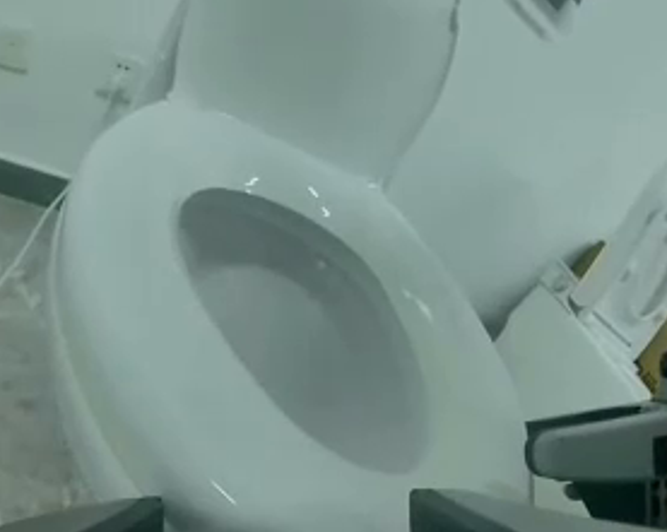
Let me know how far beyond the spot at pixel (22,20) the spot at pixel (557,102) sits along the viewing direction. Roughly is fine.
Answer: Around 39 centimetres, I think.
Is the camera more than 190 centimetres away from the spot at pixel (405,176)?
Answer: nope
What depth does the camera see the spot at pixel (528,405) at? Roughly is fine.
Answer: 86 centimetres.
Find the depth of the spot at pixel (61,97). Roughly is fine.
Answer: Its depth is about 60 centimetres.
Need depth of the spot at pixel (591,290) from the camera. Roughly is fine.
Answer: Roughly 81 centimetres.
